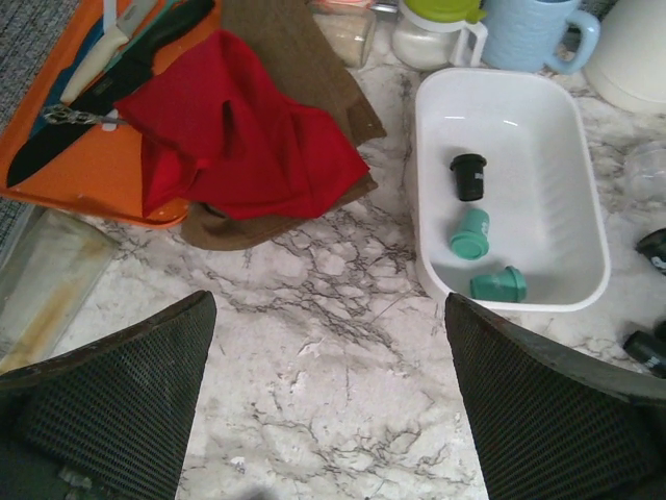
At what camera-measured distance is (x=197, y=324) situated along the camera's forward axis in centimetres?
13.0

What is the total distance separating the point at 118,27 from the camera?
1.552 ft

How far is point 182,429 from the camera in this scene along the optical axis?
0.389 ft

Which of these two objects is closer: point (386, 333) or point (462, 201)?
point (386, 333)

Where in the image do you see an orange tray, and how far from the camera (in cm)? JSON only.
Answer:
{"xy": [68, 180], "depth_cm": 41.5}

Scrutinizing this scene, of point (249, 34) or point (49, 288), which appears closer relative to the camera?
point (49, 288)

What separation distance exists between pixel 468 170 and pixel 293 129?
0.583 feet

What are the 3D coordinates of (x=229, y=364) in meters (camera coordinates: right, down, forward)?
(-0.092, 0.100, 0.363)

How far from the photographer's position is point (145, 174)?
0.400m

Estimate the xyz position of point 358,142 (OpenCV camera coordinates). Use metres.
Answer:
(0.028, -0.119, 0.443)

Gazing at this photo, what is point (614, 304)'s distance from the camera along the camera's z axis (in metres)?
0.396

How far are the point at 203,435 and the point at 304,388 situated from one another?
3.65 inches

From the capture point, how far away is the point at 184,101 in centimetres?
30.4

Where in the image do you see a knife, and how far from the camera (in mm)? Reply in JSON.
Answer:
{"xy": [126, 78], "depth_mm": 455}

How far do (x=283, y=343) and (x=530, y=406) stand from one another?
301mm

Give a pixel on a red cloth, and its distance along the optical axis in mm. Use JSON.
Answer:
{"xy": [251, 136], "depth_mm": 300}

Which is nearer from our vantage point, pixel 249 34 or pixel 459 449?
pixel 459 449

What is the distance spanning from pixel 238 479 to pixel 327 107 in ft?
1.158

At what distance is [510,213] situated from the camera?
0.423 metres

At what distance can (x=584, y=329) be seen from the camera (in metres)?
0.386
